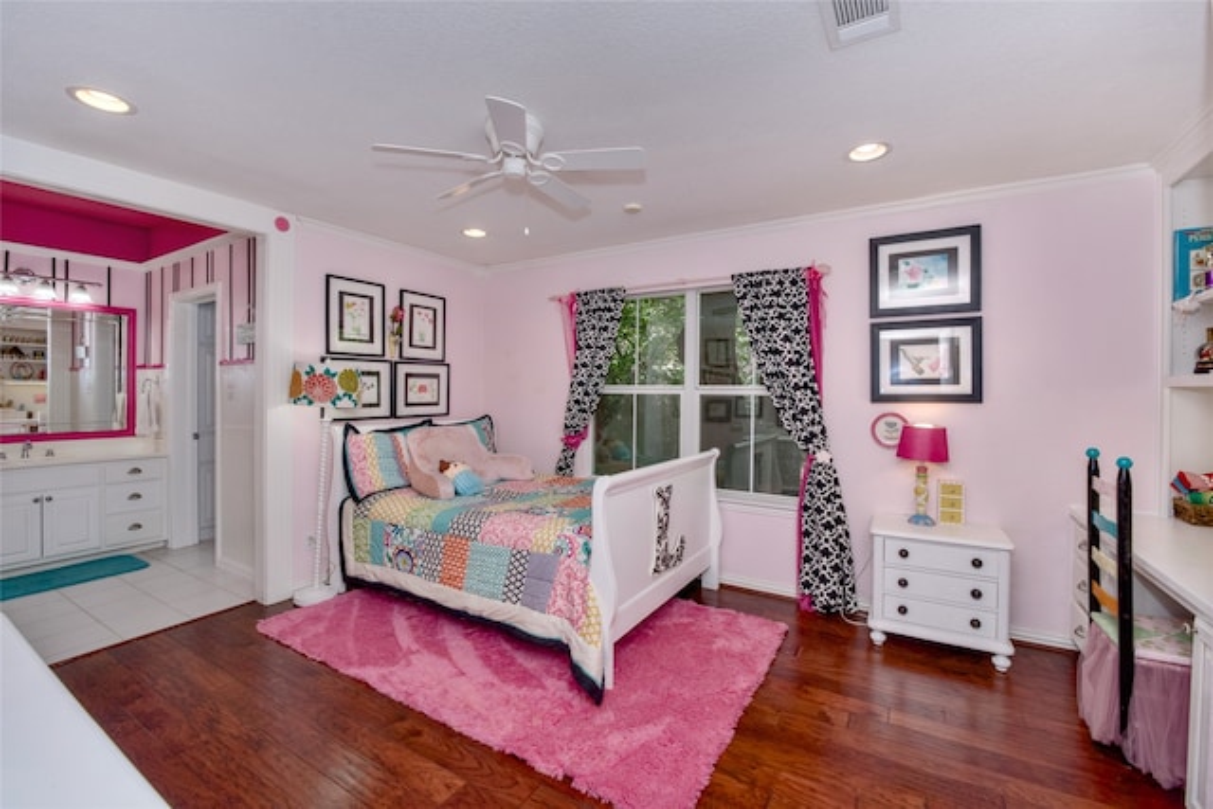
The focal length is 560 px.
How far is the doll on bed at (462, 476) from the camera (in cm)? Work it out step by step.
Edge pixels: (445, 460), (469, 496)
Physical size ≈ 27.2 cm
Size in the image = √((469 - 445)² + (496 - 460)²) = 43 px
Distance from the camera = focal length × physical size / size in the image = 560 × 27.2 / 43 = 354.2 cm
